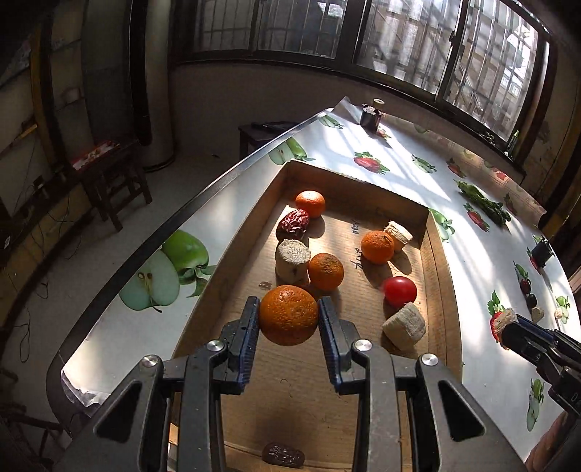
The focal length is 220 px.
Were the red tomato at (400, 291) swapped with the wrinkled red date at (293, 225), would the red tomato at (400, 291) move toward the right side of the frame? no
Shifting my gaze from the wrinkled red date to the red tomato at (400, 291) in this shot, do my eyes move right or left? right
